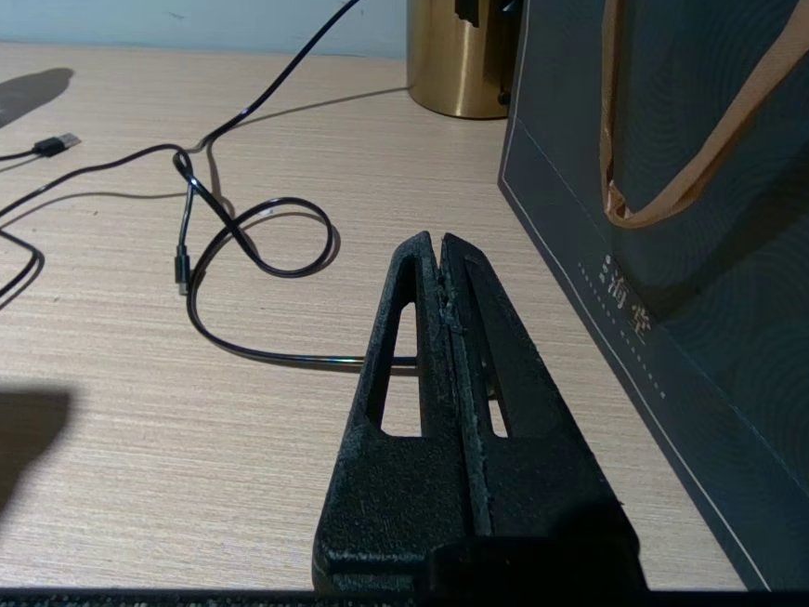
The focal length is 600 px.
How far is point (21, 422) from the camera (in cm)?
26.9
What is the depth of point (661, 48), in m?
0.209
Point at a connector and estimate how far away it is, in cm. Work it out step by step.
Position in the image: (52, 145)
Opposite edges: (33, 152), (77, 138)
Apparent size = sqrt((77 - 33)**2 + (152 - 138)**2) = 46 px
Real size ~ 3.2 cm
Distance = focal length * real size / apparent size = 600 * 3.2 / 46 = 41.7 cm
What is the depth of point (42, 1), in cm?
56.6
